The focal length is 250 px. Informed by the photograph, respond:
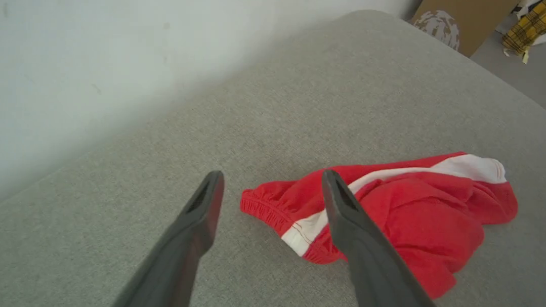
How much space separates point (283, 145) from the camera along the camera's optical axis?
0.304m

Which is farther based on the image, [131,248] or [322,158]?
[322,158]

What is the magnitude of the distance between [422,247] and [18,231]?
38.2cm

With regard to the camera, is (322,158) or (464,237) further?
(322,158)

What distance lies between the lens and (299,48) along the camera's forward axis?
0.412 metres

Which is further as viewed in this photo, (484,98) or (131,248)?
(484,98)

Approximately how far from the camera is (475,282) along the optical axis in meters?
0.247

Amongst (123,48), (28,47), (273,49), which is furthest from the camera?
(273,49)

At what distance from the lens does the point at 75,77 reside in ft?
1.029

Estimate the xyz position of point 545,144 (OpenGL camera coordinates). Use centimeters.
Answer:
(41.3, 1.2, -34.3)

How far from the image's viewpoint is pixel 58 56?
0.283 meters

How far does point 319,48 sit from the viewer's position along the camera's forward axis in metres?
0.414

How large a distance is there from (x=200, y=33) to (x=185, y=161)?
22.8cm

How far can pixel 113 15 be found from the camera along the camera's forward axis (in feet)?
0.950

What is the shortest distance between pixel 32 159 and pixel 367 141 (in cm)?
46.9

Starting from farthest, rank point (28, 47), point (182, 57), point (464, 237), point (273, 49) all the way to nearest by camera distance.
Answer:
point (273, 49) → point (182, 57) → point (28, 47) → point (464, 237)

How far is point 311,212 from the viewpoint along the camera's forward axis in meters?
0.207

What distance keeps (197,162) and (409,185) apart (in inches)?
8.82

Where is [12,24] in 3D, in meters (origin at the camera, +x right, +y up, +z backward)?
(-0.257, 0.127, -0.231)

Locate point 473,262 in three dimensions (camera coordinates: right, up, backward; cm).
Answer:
(21.3, -11.7, -25.6)

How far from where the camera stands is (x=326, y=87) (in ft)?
1.185

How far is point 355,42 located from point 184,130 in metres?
0.327

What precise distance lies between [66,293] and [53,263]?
0.033m
